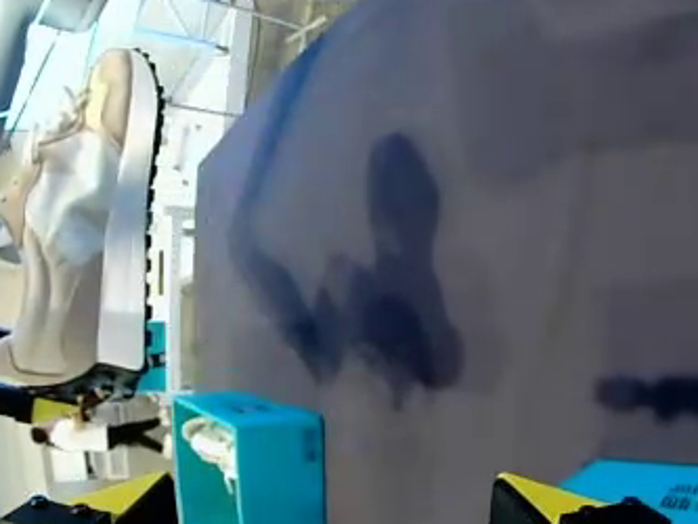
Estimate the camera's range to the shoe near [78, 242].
24.2 centimeters.
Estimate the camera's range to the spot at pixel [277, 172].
80.5 centimeters.
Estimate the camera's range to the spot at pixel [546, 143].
37.0 centimeters.
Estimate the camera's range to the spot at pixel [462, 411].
42.1 centimeters.
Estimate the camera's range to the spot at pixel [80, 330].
23.9 centimeters.
